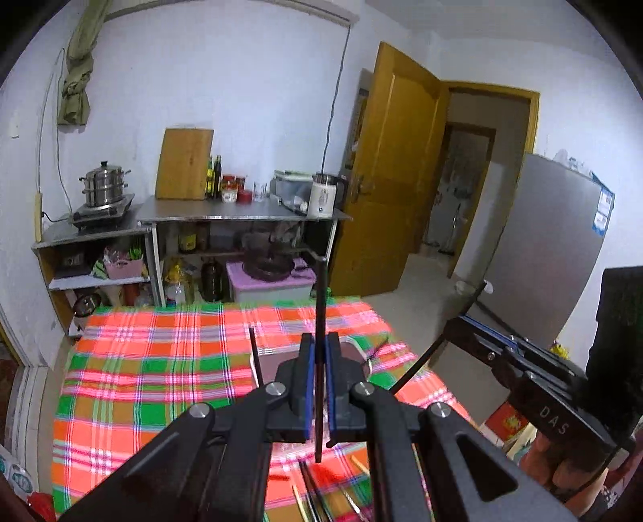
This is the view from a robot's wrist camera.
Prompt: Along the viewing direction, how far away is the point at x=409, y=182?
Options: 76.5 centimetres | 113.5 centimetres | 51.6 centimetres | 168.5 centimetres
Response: 168.5 centimetres

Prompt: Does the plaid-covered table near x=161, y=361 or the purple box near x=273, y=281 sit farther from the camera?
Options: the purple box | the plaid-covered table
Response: the purple box

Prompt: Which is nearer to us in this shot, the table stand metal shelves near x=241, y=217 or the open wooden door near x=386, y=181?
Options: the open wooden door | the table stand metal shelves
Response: the table stand metal shelves

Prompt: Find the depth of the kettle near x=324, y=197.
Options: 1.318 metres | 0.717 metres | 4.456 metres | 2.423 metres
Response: 1.318 metres

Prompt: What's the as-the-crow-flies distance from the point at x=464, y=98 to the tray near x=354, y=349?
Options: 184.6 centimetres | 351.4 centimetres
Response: 351.4 centimetres

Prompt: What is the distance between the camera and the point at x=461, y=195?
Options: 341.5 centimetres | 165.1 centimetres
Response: 341.5 centimetres

